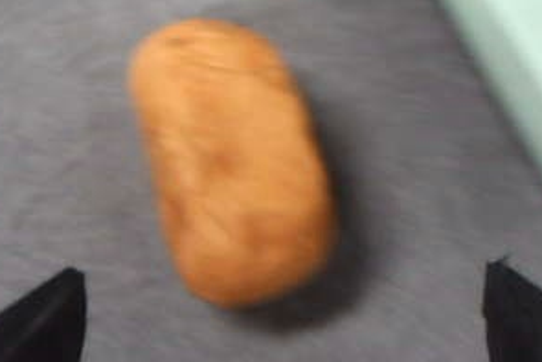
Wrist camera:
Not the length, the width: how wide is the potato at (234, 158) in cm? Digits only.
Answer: 4.8
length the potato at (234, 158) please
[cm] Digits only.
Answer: 9.0
